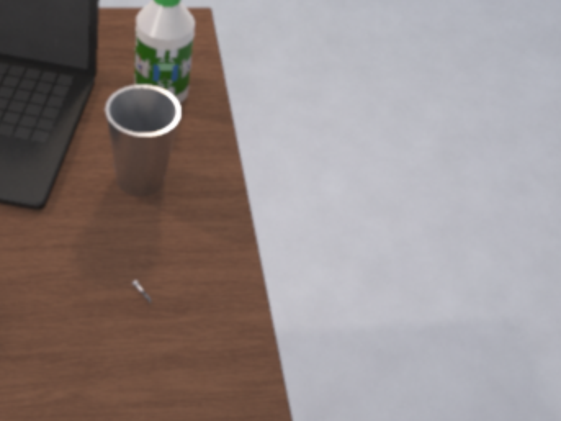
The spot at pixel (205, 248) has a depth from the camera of 88.9 centimeters.
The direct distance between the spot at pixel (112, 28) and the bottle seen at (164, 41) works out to 18.0 centimeters.
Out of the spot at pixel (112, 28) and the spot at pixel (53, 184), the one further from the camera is the spot at pixel (112, 28).
